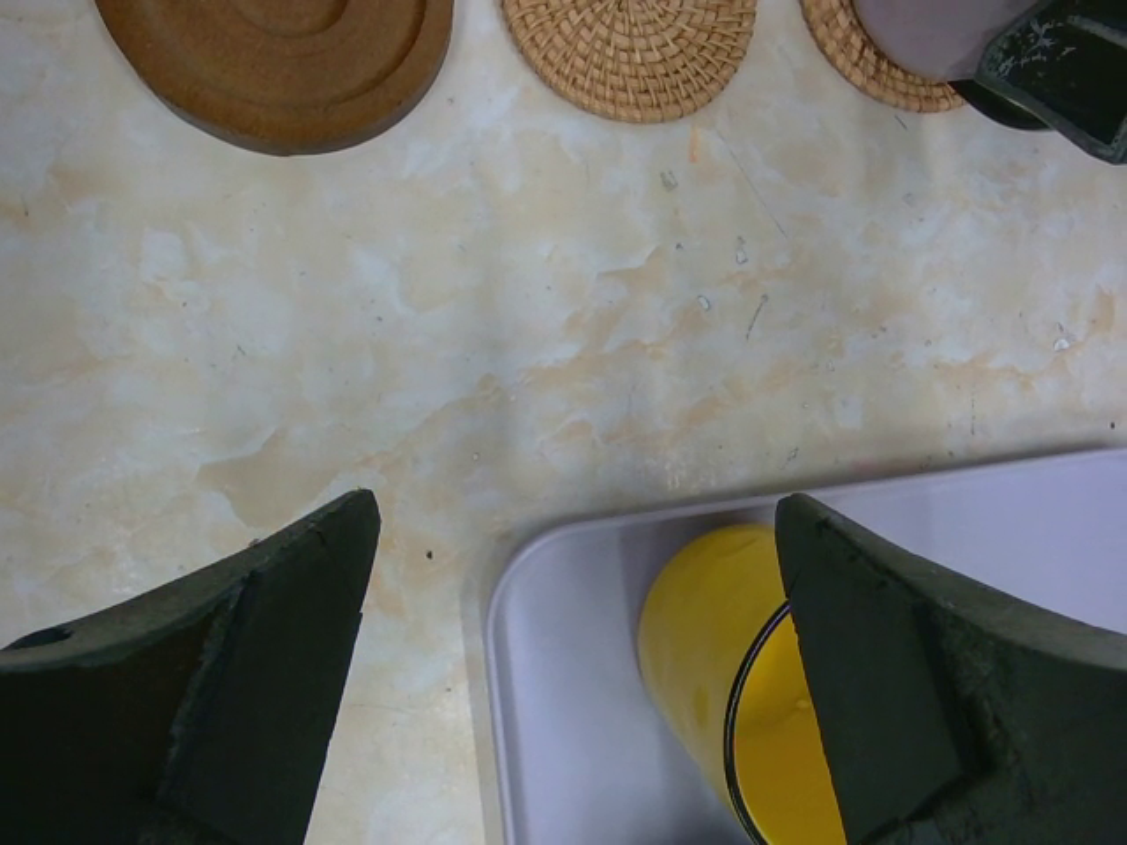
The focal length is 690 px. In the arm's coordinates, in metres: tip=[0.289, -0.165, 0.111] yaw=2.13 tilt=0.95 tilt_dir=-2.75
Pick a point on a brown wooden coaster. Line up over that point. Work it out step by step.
Brown wooden coaster: at (284, 78)
Going straight down, the gripper lands at: (520, 494)
Offset right in the image ≈ -0.077 m
Offset up in the image ≈ 0.133 m
Image right, in the arm's axes = (cos(yaw), sin(yaw)) = (cos(2.13), sin(2.13)) = (-0.531, 0.848)
Image up, in the arm's axes = (-sin(yaw), cos(yaw)) = (-0.848, -0.531)
Move = offset right × image right + offset up × image up = -0.077 × (-0.531, 0.848) + 0.133 × (-0.848, -0.531) = (-0.072, -0.136) m
New position = tip + move = (0.289, -0.165) + (-0.072, -0.136) = (0.217, -0.301) m
Distance to move = √((-0.072)² + (-0.136)²) = 0.154 m
Lined up before moving (within 0.02 m)? 0.154 ≥ 0.02, so no
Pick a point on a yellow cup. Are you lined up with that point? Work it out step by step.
Yellow cup: at (717, 643)
Going straight down, the gripper lands at: (520, 494)
Offset right in the image ≈ 0.045 m
Offset up in the image ≈ -0.039 m
Image right, in the arm's axes = (cos(yaw), sin(yaw)) = (cos(2.13), sin(2.13)) = (-0.531, 0.848)
Image up, in the arm's axes = (-sin(yaw), cos(yaw)) = (-0.848, -0.531)
Move = offset right × image right + offset up × image up = 0.045 × (-0.531, 0.848) + (-0.039) × (-0.848, -0.531) = (0.009, 0.059) m
New position = tip + move = (0.289, -0.165) + (0.009, 0.059) = (0.298, -0.106) m
Distance to move = √(0.009² + 0.059²) = 0.060 m
Lined up (within 0.02 m)? 0.060 ≥ 0.02, so no
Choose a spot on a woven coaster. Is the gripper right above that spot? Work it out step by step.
Woven coaster: at (627, 60)
Going straight down, the gripper lands at: (520, 494)
Offset right in the image ≈ 0.038 m
Offset up in the image ≈ 0.155 m
Image right, in the arm's axes = (cos(yaw), sin(yaw)) = (cos(2.13), sin(2.13)) = (-0.531, 0.848)
Image up, in the arm's axes = (-sin(yaw), cos(yaw)) = (-0.848, -0.531)
Move = offset right × image right + offset up × image up = 0.038 × (-0.531, 0.848) + 0.155 × (-0.848, -0.531) = (-0.152, -0.050) m
New position = tip + move = (0.289, -0.165) + (-0.152, -0.050) = (0.137, -0.215) m
Distance to move = √((-0.152)² + (-0.050)²) = 0.160 m
Lined up (within 0.02 m)? 0.160 ≥ 0.02, so no
